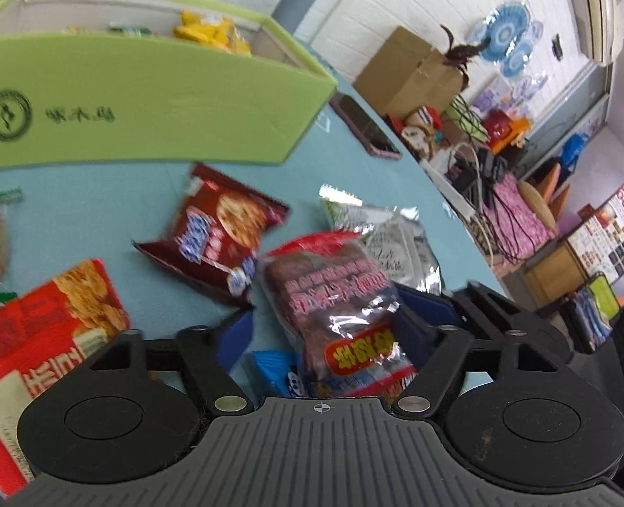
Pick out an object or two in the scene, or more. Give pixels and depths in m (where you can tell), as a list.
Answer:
- large red packet (48, 342)
- red label (340, 308): 0.153 m
- green box (152, 117): 0.165 m
- silver packet (386, 238): 0.221 m
- blue packet (274, 367): 0.145 m
- yellow packet (211, 31): 0.185 m

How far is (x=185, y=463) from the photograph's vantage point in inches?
1.69

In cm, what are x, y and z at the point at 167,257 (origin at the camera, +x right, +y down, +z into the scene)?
(-7.2, 0.2, 14.2)

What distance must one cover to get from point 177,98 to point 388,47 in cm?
80.0

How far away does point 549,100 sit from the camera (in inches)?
55.46

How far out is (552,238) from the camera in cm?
162.7

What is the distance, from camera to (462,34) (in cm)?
76.9

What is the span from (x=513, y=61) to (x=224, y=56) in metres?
1.452

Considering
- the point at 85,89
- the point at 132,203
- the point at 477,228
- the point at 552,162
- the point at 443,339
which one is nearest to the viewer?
the point at 443,339

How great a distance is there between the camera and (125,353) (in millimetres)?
82

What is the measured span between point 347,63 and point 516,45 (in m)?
0.846

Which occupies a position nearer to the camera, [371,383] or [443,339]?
[443,339]

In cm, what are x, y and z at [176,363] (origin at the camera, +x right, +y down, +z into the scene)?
(-4.3, 3.5, 8.8)

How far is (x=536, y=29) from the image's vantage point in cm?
80.5

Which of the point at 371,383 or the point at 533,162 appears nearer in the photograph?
the point at 371,383

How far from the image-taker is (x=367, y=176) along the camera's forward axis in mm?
353

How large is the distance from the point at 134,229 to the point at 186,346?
11.0 cm

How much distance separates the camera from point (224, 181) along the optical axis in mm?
187
